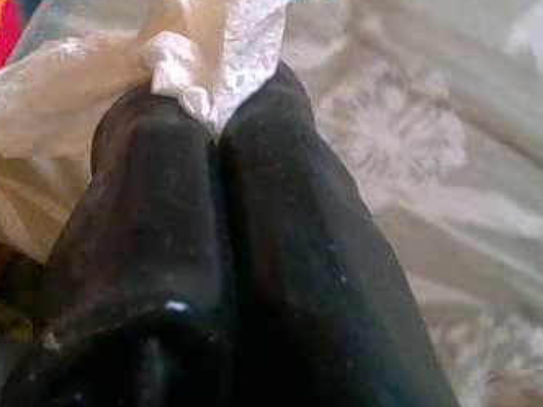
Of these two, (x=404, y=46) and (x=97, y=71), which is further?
(x=404, y=46)

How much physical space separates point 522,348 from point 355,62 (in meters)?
0.131

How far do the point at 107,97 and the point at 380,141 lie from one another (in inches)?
6.87

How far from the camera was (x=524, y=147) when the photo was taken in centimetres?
26.4

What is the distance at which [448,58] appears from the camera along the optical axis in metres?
0.255

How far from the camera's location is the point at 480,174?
261 millimetres

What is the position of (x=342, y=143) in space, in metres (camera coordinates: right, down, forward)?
(0.026, -0.022, 0.249)

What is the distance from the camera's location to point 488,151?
0.857 feet

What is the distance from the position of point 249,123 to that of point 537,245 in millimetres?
224

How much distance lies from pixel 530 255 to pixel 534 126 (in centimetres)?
5.0

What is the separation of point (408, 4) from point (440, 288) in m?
0.108

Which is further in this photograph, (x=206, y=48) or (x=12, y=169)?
(x=12, y=169)

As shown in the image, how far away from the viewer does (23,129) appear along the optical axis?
9.8 cm

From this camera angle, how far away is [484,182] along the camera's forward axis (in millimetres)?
262

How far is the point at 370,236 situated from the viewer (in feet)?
0.221

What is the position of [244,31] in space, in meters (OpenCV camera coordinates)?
(-0.003, -0.021, 0.080)

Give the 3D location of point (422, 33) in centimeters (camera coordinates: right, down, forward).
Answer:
(5.6, -6.3, 25.2)

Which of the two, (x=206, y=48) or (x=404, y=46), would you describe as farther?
(x=404, y=46)

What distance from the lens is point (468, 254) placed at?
263mm

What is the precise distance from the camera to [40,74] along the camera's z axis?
0.092 m

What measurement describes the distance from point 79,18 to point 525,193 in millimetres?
179
